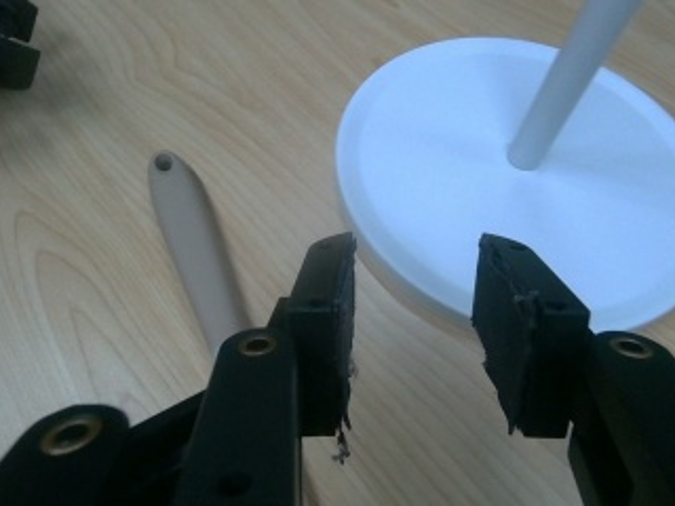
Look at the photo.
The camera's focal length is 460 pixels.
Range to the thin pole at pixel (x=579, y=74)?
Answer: It's 19.0 centimeters away.
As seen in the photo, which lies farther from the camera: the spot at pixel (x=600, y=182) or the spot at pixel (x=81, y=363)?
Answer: I'd go with the spot at pixel (x=600, y=182).
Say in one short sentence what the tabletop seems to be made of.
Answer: The tabletop seems to be made of wood or a wood-look laminate.
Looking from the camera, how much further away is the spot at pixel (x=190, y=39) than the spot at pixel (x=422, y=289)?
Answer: Roughly 10.6 centimeters.
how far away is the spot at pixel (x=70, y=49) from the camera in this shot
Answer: Estimated at 31.0 centimeters.
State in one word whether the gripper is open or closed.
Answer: Open
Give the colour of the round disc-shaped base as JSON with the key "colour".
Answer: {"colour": "white"}
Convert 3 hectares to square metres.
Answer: 30,000 square metres
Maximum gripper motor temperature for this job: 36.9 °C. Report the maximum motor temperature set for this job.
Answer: 36.9 °C
